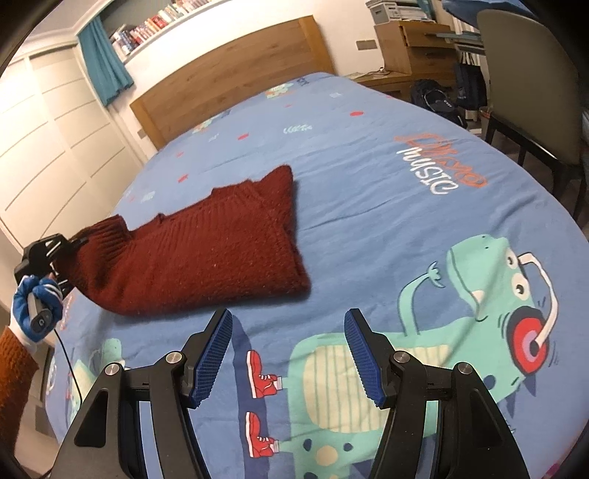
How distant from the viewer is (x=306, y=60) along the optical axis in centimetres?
120.5

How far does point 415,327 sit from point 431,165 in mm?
265

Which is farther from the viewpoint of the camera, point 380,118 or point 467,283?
point 380,118

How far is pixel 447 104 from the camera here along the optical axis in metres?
0.97

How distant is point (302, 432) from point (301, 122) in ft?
2.31

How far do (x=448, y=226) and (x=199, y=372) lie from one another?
0.882ft

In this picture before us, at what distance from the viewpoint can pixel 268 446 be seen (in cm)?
14.6

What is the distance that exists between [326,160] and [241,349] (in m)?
0.34

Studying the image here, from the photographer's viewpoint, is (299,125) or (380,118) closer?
(380,118)

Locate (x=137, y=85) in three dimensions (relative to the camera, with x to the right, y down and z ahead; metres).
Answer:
(-1.220, -1.322, 1.157)

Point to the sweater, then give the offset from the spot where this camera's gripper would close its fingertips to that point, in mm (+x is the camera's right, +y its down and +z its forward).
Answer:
[206, 251], offset (-105, -36, 144)

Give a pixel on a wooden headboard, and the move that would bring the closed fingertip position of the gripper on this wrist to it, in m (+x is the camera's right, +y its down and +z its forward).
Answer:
(228,85), offset (-0.442, -1.225, 1.166)

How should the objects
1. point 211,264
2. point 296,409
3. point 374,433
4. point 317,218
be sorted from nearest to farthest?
point 374,433 < point 296,409 < point 211,264 < point 317,218

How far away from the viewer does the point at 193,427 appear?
0.565ft

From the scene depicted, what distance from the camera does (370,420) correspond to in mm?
137

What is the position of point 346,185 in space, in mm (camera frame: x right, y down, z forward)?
(84, -97, 326)

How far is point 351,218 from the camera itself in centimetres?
27.9

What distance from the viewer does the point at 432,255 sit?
204 millimetres

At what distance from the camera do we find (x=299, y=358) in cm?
19.2

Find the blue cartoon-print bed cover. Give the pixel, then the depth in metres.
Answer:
[368, 206], 0.283 metres
